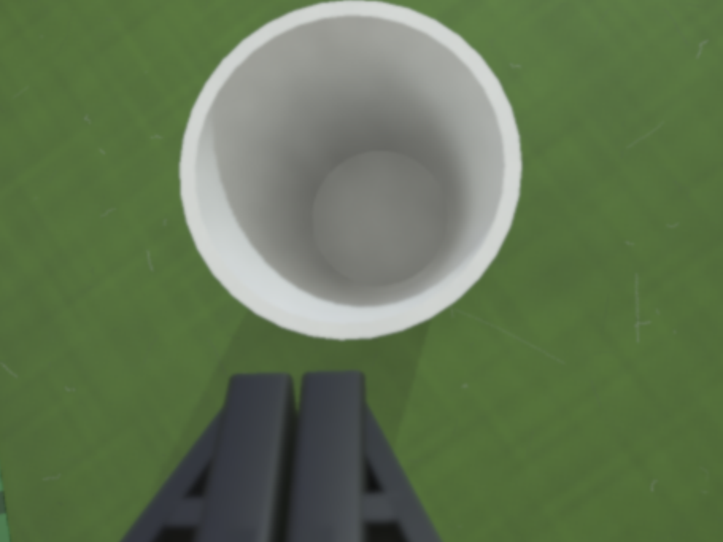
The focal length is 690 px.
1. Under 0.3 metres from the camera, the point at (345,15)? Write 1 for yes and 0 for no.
1
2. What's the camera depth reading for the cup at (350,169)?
Seen from the camera, the cup at (350,169) lies at a depth of 0.208 metres.
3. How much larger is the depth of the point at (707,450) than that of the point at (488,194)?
In this image, the point at (707,450) is behind the point at (488,194) by roughly 0.052 metres.
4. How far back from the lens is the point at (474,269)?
The distance between the camera and the point at (474,269) comes out to 0.129 metres.
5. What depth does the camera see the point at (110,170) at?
In camera coordinates, the point at (110,170) has a depth of 0.221 metres.
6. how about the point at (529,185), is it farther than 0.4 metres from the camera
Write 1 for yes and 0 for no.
0
